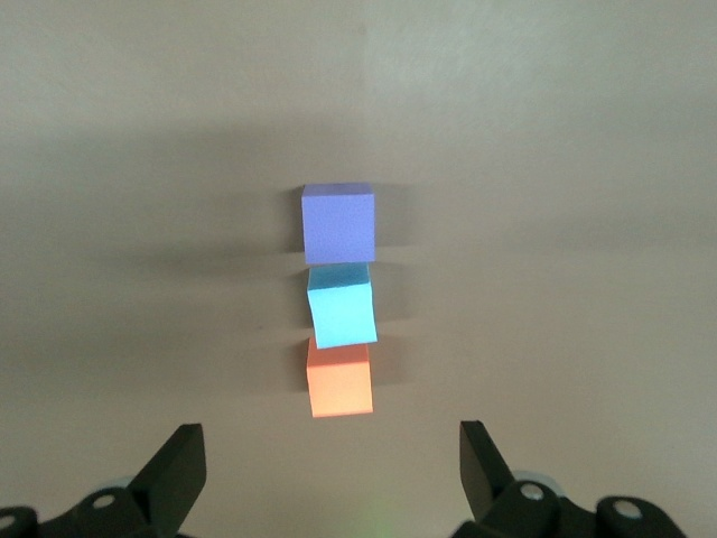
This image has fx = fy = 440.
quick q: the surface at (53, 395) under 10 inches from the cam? Nope
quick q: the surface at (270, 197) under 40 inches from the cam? Yep
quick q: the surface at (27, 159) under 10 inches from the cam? Nope
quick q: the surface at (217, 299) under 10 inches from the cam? Nope
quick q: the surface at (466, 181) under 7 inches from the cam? Nope
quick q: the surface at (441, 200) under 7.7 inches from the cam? Nope
